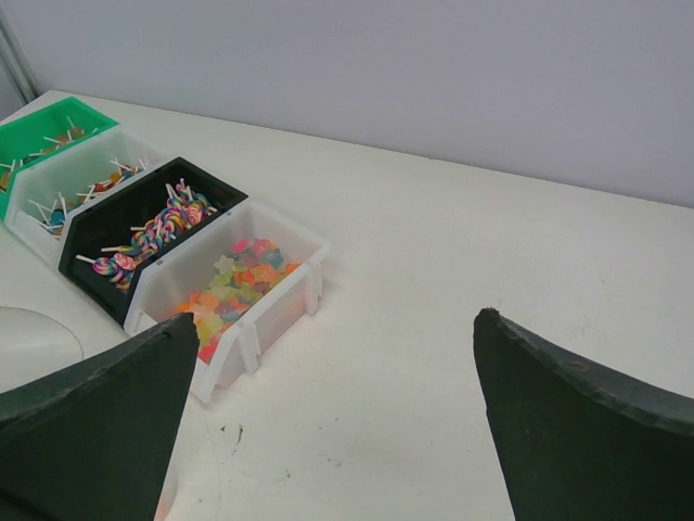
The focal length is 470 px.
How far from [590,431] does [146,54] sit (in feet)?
2.629

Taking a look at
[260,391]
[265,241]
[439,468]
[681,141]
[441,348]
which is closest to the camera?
[439,468]

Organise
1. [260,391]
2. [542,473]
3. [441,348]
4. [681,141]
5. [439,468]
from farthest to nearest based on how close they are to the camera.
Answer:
[681,141] > [441,348] > [260,391] > [439,468] > [542,473]

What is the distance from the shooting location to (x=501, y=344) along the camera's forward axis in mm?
123

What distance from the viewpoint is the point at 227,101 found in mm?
731

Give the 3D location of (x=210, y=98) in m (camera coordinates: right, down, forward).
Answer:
(-0.215, -0.256, 0.735)

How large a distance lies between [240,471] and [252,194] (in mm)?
363

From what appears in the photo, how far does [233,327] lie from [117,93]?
60.2 cm

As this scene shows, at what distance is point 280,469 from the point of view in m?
0.387

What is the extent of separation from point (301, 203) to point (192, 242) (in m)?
0.194

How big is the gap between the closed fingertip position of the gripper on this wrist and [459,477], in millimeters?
301

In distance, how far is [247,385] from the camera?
17.28 inches

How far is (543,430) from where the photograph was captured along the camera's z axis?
9.8 centimetres

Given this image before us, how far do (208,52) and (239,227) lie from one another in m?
0.330

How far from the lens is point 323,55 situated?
625mm

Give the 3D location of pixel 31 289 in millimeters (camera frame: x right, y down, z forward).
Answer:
(-355, 32, 517)

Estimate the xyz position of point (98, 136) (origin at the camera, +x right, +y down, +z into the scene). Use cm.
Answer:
(-31.7, -15.8, 58.8)

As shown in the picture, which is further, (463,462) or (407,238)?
(407,238)

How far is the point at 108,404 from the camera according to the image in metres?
0.090

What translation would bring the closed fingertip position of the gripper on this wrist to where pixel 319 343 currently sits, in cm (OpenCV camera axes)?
(-2.4, 6.5, 32.4)

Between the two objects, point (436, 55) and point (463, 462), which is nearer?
point (463, 462)

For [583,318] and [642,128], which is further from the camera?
[642,128]

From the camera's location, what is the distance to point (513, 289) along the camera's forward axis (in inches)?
20.75

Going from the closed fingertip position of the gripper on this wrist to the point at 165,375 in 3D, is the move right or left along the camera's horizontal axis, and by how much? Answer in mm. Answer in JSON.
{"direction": "left", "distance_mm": 43}

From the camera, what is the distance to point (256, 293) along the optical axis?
19.05 inches

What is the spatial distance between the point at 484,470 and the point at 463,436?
0.031m

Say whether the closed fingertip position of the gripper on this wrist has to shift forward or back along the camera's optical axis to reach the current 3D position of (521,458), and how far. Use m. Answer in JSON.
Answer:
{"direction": "back", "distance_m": 0.039}
